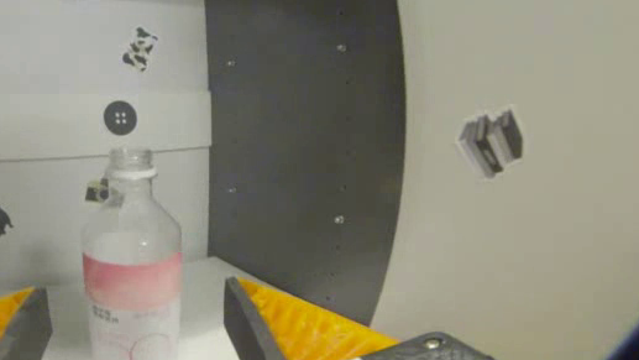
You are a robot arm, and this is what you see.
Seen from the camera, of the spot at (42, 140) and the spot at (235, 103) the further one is the spot at (235, 103).
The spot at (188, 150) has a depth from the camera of forty-seven centimetres.
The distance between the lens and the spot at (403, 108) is thirty centimetres.
